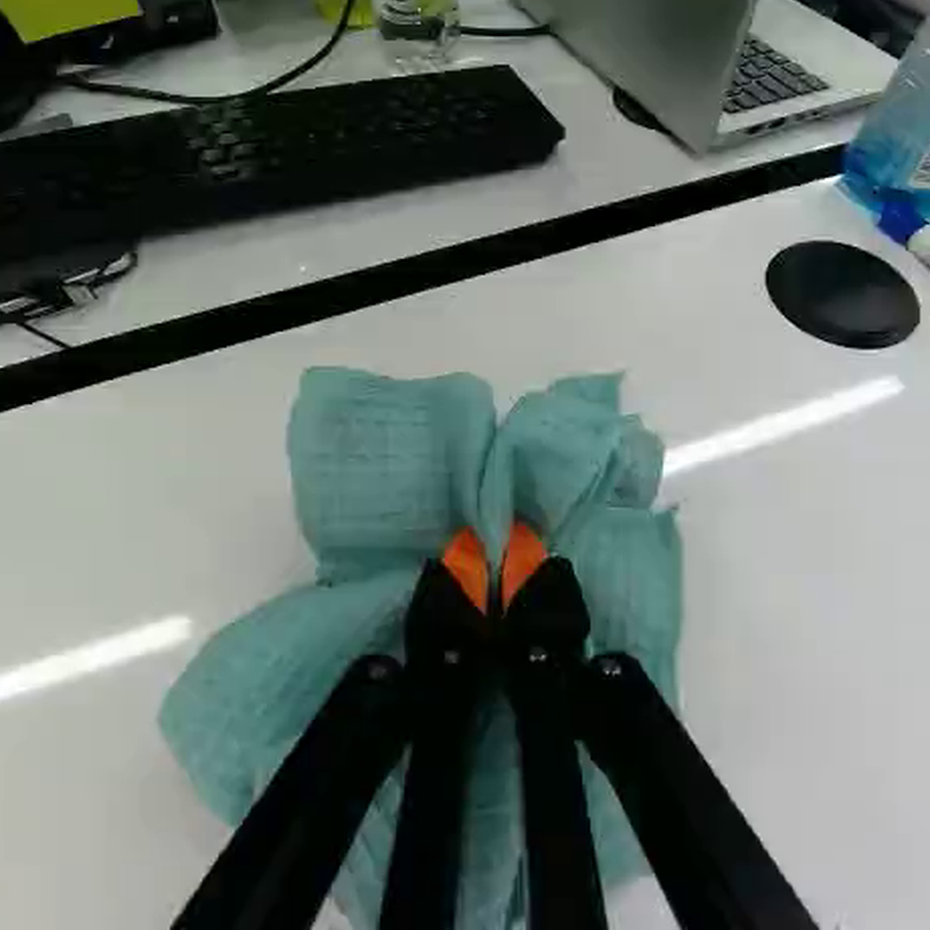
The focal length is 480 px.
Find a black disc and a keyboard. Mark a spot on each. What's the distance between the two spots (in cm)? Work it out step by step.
Black disc: at (844, 294), depth ~ 29.1 cm
Keyboard: at (138, 176), depth ~ 29.8 cm
Offset across the image ~ 44.2 cm
Depth offset = 29.8 - 29.1 = 0.7 cm
Straight-line distance = sqrt(offset across the image**2 + depth offset**2) = sqrt(44.2**2 + 0.7**2) = 44.2 cm
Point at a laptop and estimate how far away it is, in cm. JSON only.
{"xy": [712, 49], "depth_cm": 29.2}
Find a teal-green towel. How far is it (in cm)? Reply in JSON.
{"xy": [403, 463], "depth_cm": 17.1}
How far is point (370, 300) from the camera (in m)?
0.30
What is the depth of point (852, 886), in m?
0.16
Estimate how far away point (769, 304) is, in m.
0.29
